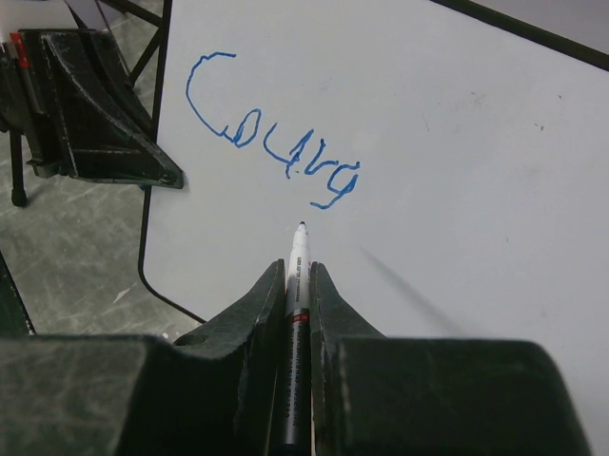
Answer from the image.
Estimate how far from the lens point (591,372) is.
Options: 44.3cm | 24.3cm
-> 24.3cm
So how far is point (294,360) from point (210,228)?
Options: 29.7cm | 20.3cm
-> 20.3cm
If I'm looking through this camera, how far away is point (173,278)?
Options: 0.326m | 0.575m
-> 0.326m
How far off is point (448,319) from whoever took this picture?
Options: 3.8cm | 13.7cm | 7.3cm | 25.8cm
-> 25.8cm
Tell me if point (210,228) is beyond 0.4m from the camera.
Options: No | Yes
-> No
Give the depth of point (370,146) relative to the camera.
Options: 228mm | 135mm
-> 228mm
